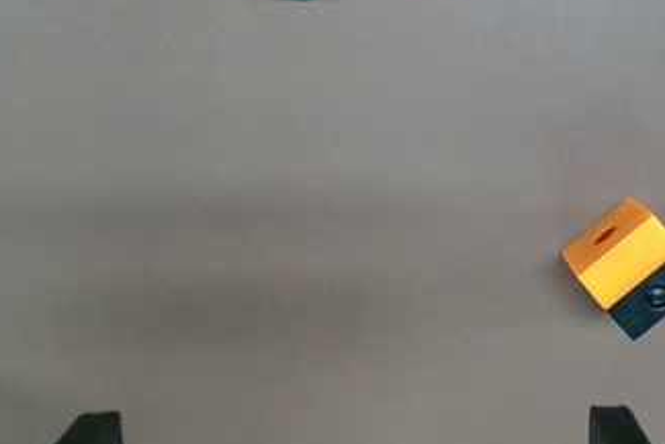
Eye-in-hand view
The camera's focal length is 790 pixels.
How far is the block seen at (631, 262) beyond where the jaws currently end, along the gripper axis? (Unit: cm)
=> 39.7
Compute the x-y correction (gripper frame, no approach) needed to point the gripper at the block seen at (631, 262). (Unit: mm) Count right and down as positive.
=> 173, 79
